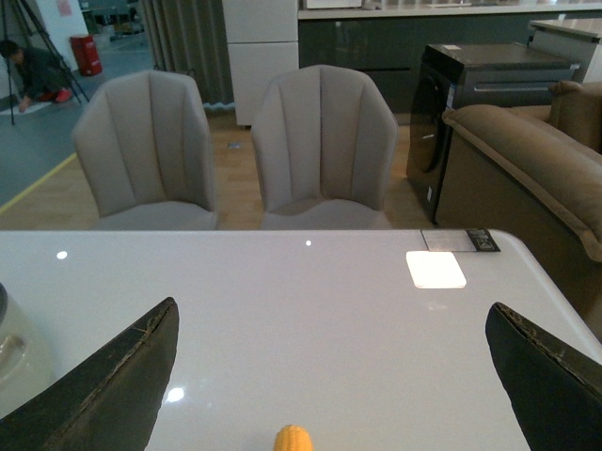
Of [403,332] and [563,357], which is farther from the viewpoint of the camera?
[403,332]

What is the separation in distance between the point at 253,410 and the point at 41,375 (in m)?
0.25

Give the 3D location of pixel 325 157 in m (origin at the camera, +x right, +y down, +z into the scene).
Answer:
(0.088, -0.259, 1.336)

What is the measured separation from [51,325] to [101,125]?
910 mm

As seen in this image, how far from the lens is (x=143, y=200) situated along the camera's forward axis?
1444mm

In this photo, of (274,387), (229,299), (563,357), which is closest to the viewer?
(563,357)

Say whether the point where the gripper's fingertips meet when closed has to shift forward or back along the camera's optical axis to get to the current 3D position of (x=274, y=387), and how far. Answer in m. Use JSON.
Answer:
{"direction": "forward", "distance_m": 0.376}

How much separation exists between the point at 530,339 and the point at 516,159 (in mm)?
1385

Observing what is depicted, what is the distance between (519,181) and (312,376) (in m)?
1.10

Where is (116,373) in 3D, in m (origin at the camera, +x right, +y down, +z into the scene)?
(-0.036, 0.028, 0.072)

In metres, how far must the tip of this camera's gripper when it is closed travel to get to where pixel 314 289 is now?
0.54

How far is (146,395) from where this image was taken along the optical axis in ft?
0.27

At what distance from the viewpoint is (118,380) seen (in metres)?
0.07

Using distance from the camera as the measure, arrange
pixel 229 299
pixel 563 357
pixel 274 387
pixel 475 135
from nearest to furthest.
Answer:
1. pixel 563 357
2. pixel 274 387
3. pixel 229 299
4. pixel 475 135

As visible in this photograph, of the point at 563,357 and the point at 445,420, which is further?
the point at 445,420

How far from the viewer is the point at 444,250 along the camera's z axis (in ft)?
2.32

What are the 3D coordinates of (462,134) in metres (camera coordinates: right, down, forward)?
(0.699, -0.414, 1.617)

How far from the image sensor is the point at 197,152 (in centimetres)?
129.5

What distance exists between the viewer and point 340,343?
0.54 metres

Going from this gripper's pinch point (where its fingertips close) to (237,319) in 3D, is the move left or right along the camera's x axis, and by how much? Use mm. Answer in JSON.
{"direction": "left", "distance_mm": 106}

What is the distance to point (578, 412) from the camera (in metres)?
0.07

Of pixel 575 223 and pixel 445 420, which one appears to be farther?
pixel 575 223

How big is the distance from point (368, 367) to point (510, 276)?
33.1 centimetres

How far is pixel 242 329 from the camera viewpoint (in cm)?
56.1

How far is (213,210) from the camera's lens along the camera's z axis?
141.4cm

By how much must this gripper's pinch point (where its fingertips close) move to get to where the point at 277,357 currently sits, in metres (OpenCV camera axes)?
(-0.041, 0.154, 0.416)
